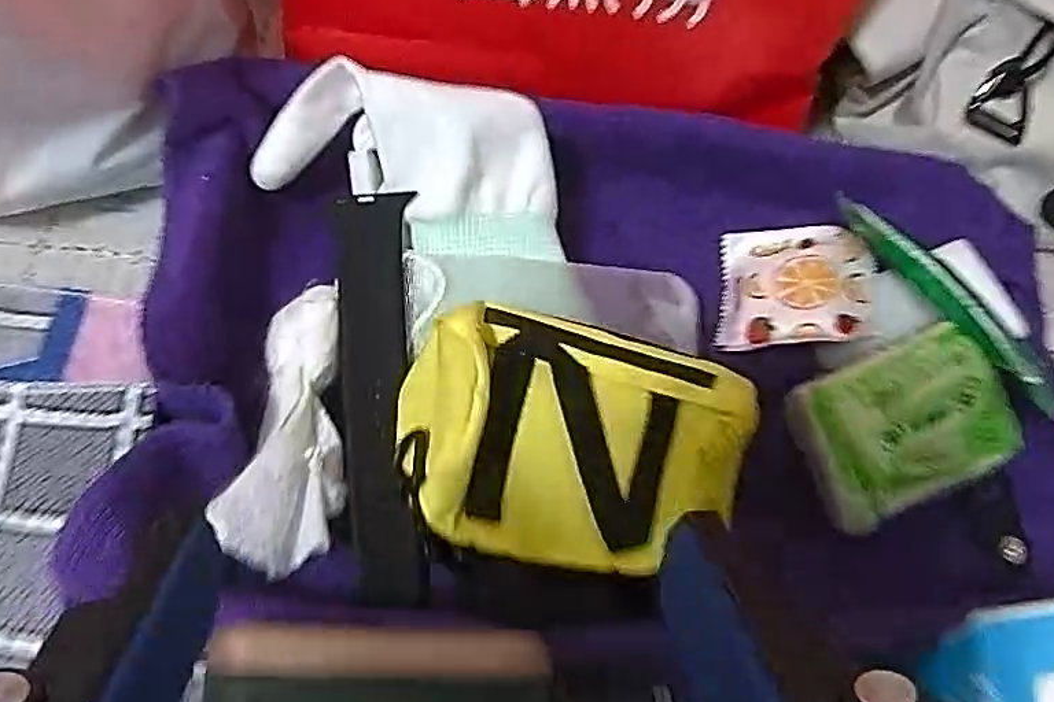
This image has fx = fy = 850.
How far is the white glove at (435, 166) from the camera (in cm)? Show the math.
Physical size: about 10.3 cm
Opposite edges: (267, 132), (554, 191)
Apparent size = sqrt((554 - 267)^2 + (191 - 132)^2) = 293 px
Depth = focal length * physical size / apparent size = 850 * 10.3 / 293 = 29.9 cm
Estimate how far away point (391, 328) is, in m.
0.264
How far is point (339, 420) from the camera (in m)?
0.262
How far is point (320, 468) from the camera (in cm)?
24.7
